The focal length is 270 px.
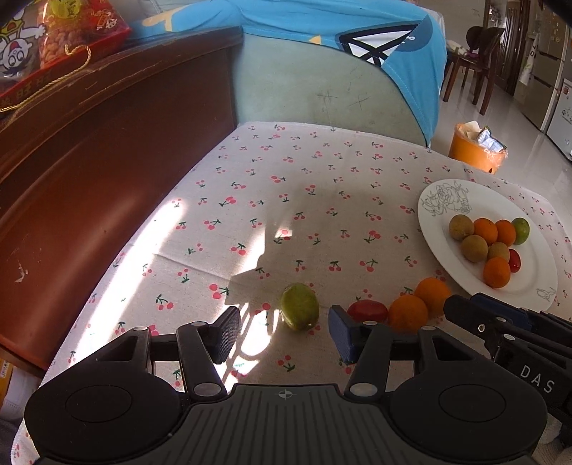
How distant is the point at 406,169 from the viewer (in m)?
0.335

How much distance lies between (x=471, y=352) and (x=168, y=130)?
0.326 m

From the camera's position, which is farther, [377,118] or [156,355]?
[377,118]

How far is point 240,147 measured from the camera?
0.356 m

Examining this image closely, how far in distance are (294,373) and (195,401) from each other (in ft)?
0.421

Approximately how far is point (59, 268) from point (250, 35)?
39.3 cm

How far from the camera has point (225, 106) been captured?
1.196 ft

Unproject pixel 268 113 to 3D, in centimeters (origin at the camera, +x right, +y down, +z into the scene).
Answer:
(-3.1, -22.2, 39.9)

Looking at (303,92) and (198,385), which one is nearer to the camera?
(198,385)

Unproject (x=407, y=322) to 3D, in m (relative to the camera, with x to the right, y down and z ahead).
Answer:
(0.087, 0.053, 0.174)

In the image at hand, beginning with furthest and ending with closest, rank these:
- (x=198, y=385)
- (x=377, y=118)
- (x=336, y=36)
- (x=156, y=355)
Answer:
(x=377, y=118), (x=336, y=36), (x=156, y=355), (x=198, y=385)

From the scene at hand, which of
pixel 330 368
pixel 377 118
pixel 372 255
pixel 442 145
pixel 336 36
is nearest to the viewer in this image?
pixel 330 368

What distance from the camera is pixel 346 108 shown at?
35.7 centimetres

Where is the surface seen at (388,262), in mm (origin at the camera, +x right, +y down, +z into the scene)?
(93, 13, 235)

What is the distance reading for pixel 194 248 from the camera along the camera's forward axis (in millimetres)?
239

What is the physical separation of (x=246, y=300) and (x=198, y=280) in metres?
0.046

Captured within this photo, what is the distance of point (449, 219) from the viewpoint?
0.878ft

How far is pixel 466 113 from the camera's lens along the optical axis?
1485mm

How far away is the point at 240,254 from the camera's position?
0.778 ft

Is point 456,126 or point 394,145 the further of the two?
point 456,126

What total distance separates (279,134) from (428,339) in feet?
1.225

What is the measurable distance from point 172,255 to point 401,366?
215 mm

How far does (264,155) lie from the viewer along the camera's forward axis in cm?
34.3
